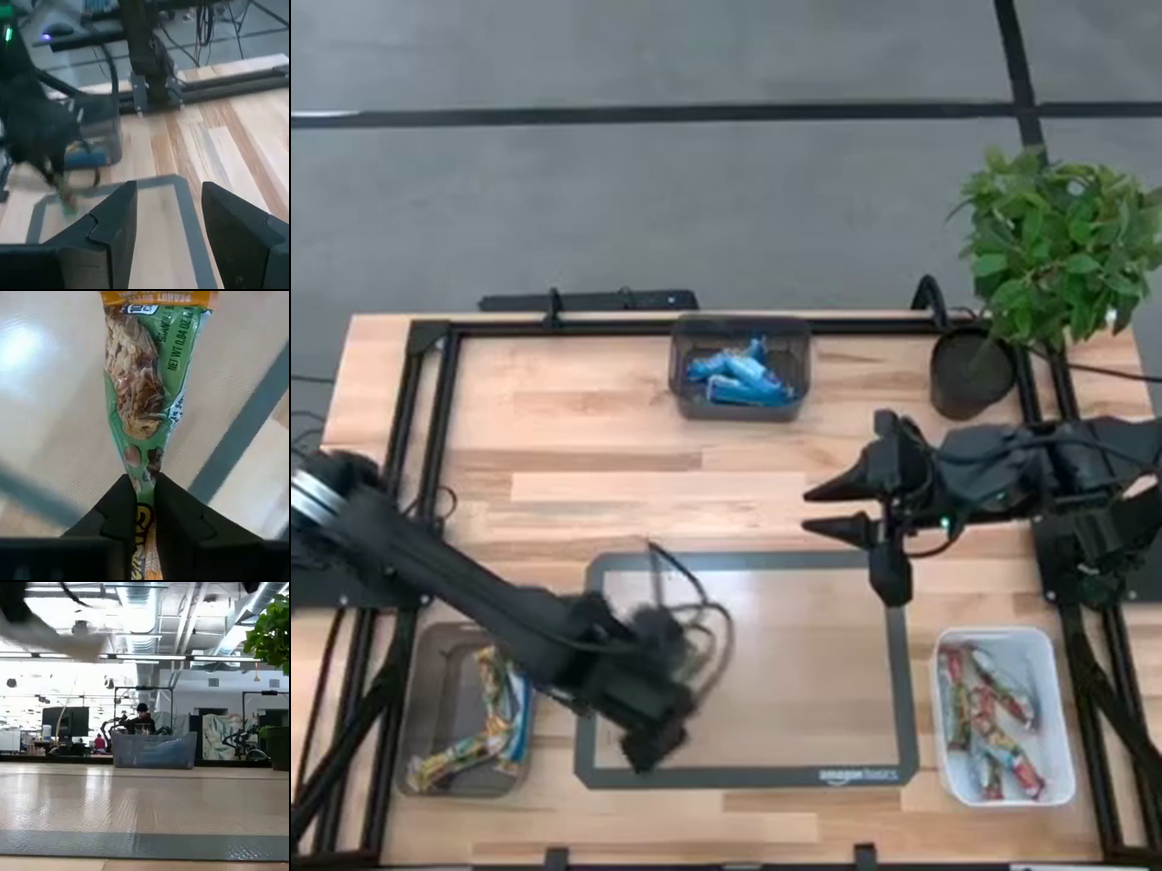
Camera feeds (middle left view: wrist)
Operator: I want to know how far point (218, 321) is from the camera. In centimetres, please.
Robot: 21.8
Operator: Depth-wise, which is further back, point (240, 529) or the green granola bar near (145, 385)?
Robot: green granola bar near (145, 385)
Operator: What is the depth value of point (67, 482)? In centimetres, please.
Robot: 21.7
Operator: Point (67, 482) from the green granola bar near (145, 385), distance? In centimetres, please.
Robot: 15.3
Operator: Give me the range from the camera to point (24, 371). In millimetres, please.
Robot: 199
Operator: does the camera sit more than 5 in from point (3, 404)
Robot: Yes
